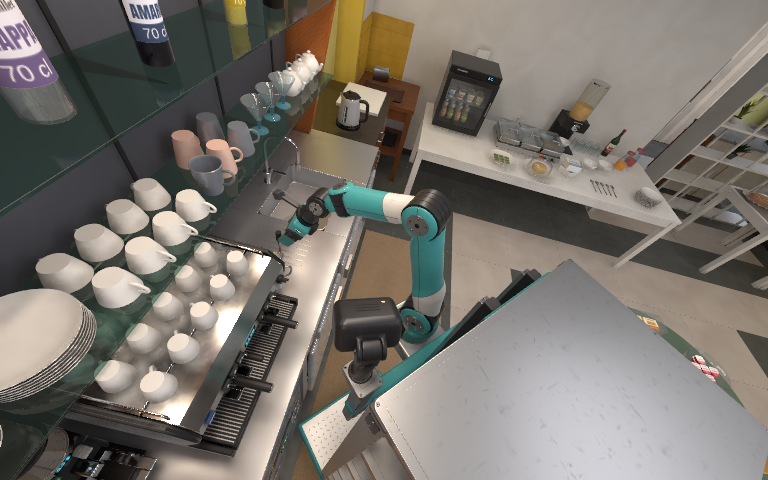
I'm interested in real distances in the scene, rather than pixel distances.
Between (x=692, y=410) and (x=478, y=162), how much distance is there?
2.373 meters

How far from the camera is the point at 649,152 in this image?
549.2 cm

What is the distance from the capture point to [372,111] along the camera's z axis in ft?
7.632

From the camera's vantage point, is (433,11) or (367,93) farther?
(433,11)

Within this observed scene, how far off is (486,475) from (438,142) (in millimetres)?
2643

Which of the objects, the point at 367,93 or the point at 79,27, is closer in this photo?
the point at 79,27

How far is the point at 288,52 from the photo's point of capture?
5.407 ft

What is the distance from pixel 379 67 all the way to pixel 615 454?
3.312 metres

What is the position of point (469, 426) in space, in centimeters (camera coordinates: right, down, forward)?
(11.2, 24.4, 38.9)

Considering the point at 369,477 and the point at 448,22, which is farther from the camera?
the point at 448,22

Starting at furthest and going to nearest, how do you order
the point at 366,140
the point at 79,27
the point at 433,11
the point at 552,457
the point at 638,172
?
1. the point at 638,172
2. the point at 433,11
3. the point at 366,140
4. the point at 79,27
5. the point at 552,457

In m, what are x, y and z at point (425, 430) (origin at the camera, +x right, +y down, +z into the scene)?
(0.052, 0.241, 0.376)

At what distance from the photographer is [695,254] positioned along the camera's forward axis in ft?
12.068

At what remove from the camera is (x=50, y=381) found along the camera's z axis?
0.544 meters

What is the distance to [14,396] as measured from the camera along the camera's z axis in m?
0.522

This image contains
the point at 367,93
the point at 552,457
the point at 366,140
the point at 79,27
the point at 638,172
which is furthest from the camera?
the point at 638,172

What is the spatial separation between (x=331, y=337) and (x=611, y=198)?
270.6 centimetres

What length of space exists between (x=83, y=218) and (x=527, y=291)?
3.549ft

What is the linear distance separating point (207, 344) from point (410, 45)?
316.0 centimetres

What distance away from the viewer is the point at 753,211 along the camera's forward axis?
10.224ft

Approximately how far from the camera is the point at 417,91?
3.061 meters

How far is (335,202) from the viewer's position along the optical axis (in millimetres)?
761

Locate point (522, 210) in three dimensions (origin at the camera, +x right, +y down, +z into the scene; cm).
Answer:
(165.1, -35.2, 354.4)
